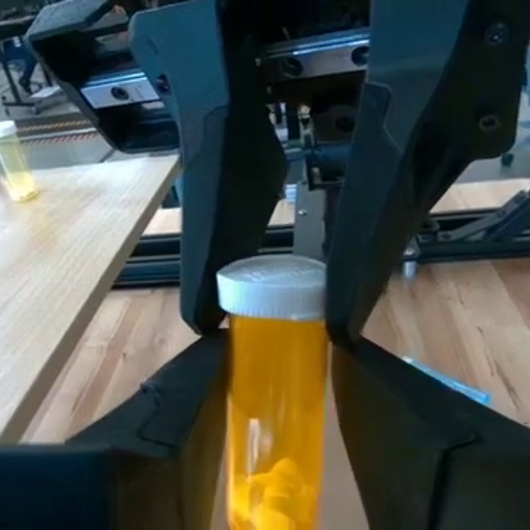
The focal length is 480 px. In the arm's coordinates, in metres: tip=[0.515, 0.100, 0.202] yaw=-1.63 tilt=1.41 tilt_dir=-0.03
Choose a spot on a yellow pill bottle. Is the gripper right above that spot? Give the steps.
Yellow pill bottle: at (273, 286)
Going straight down, the gripper lands at: (288, 352)
Error right in the picture ≈ -0.001 m
Error up in the picture ≈ -0.004 m
Picture right, in the arm's axes = (cos(yaw), sin(yaw)) = (cos(-1.63), sin(-1.63)) = (-0.059, -0.998)
Picture up, in the arm's axes = (-sin(yaw), cos(yaw)) = (0.998, -0.059)
Move = error right × picture right + error up × picture up = -0.001 × (-0.059, -0.998) + (-0.004) × (0.998, -0.059) = (-0.004, 0.001) m
New position = tip + move = (0.515, 0.100) + (-0.004, 0.001) = (0.511, 0.101) m
Distance to move = √((-0.004)² + 0.001²) = 0.004 m
Lined up (within 0.02 m)? 0.004 < 0.02, so yes
